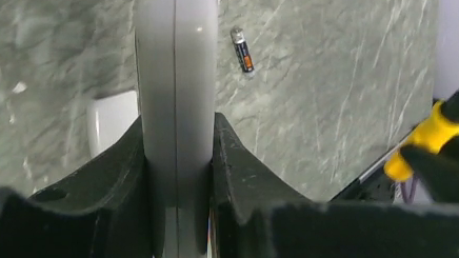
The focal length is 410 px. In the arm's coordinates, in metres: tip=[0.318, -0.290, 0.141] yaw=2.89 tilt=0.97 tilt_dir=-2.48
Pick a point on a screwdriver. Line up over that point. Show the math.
Screwdriver: at (450, 120)
Going straight down, the gripper lands at: (50, 71)
Offset right in the image ≈ 0.141 m
Offset up in the image ≈ -0.018 m
Image right, in the arm's axes = (cos(yaw), sin(yaw)) = (cos(2.89), sin(2.89)) = (-0.969, 0.249)
Image up, in the arm's axes = (-sin(yaw), cos(yaw)) = (-0.249, -0.969)
Move = offset right × image right + offset up × image up = 0.141 × (-0.969, 0.249) + (-0.018) × (-0.249, -0.969) = (-0.132, 0.053) m
Goal = tip + move = (0.318, -0.290) + (-0.132, 0.053) = (0.186, -0.237) m
Distance to move = √((-0.132)² + 0.053²) = 0.142 m
Lined up to begin with (within 0.02 m)? 0.142 ≥ 0.02, so no
